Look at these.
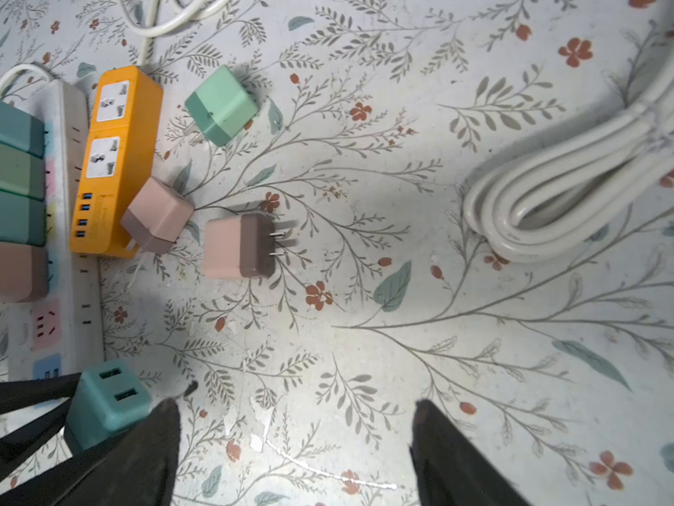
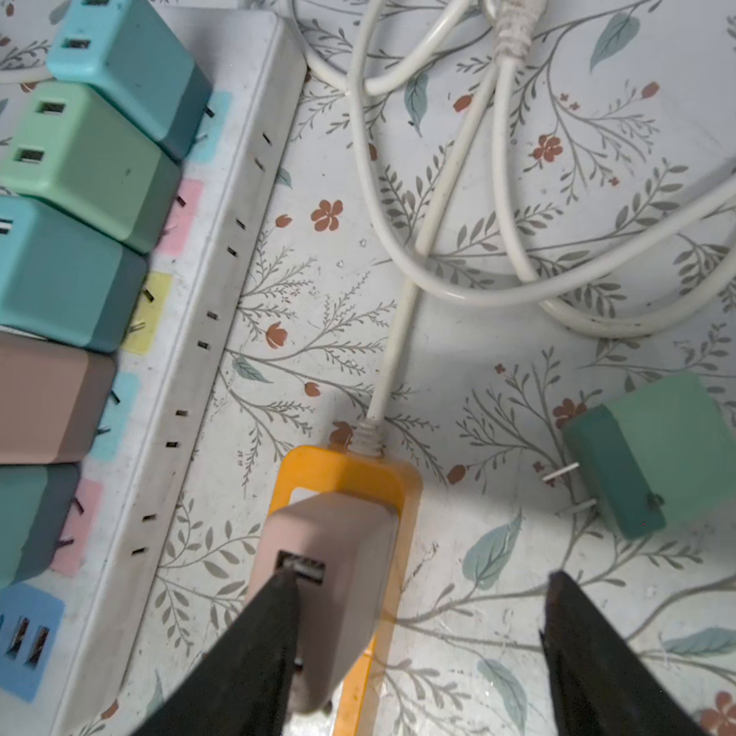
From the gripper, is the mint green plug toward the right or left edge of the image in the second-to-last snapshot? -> left
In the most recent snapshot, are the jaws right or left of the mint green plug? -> right
